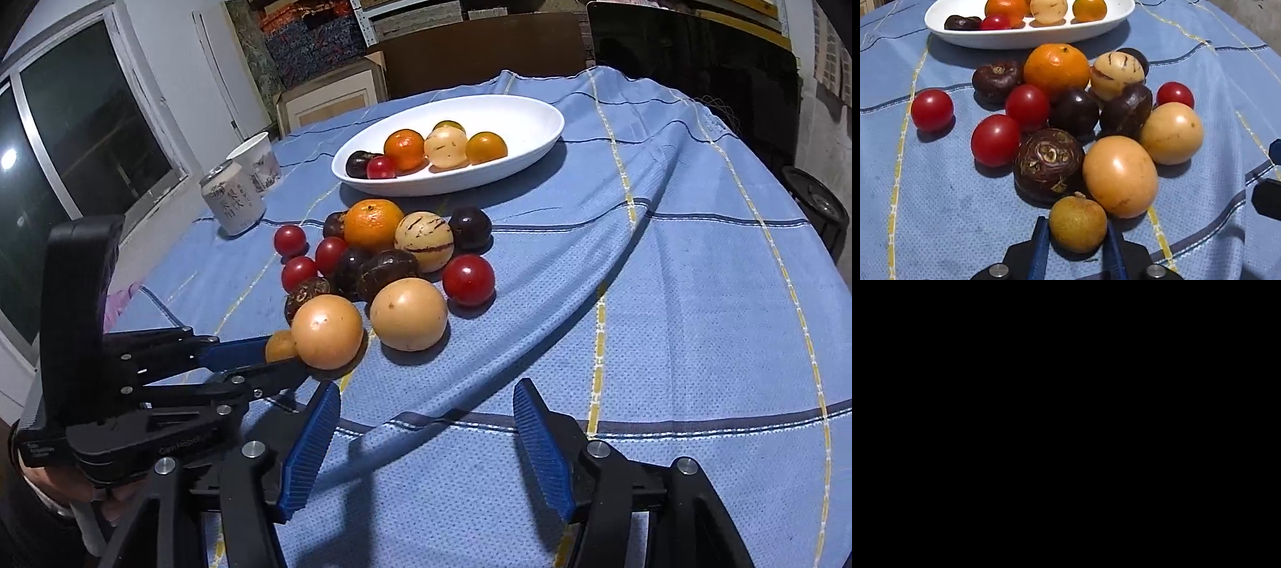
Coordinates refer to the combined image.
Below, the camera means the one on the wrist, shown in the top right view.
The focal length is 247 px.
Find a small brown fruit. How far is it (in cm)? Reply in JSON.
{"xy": [1077, 224], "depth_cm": 10.8}
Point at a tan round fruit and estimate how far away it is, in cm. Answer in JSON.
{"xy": [1120, 176], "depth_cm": 11.2}
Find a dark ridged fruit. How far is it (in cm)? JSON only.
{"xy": [1048, 164], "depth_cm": 12.6}
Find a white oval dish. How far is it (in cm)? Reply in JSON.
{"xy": [951, 8], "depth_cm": 25.0}
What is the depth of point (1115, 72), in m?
0.159
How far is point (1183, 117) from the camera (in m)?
0.133
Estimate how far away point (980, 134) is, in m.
0.131
